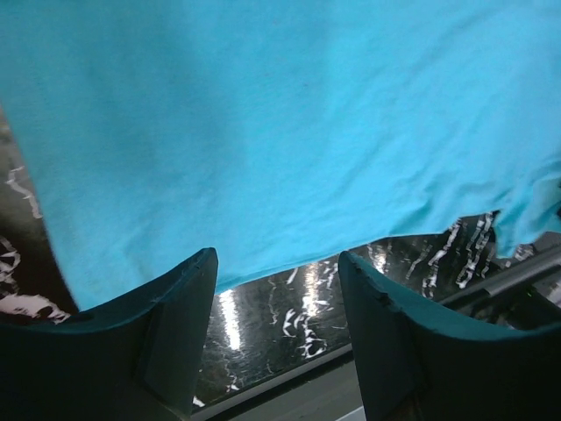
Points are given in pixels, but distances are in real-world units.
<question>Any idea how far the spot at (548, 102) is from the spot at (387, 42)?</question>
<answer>20.2 cm</answer>
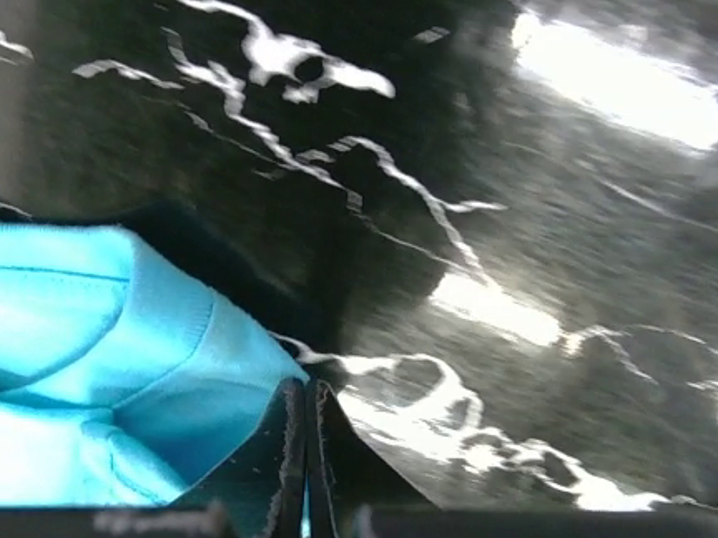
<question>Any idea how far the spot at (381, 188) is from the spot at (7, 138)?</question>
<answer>7.9 cm</answer>
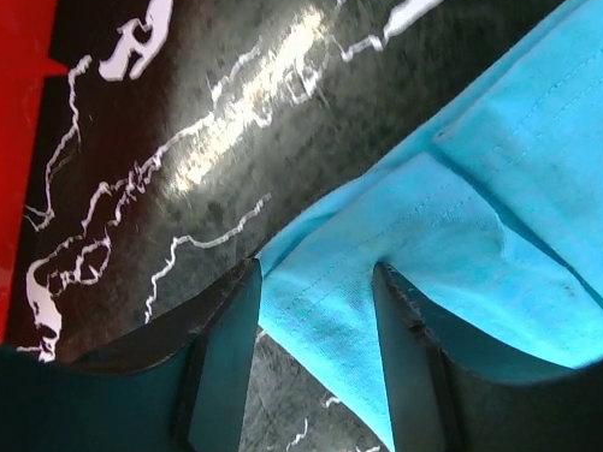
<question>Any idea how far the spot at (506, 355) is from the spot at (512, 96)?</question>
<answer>7.4 cm</answer>
